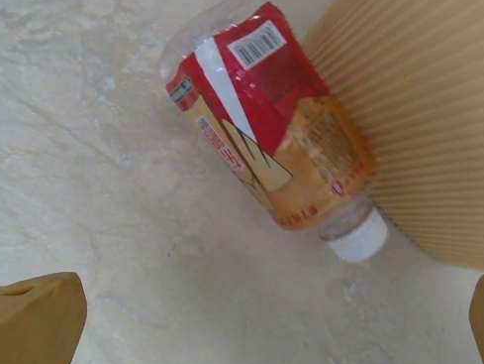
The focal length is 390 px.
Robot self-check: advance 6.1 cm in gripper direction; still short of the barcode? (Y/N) Y
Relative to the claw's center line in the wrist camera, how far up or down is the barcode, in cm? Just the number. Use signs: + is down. -4
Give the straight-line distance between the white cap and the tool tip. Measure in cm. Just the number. 10
